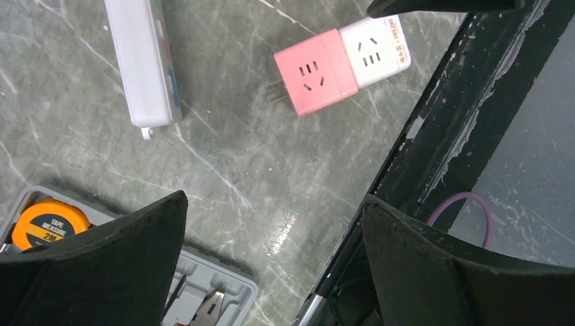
The white power strip @ (134, 15) vs the tape measure, closer to tool tip?
1) the white power strip
2) the tape measure
-> 1) the white power strip
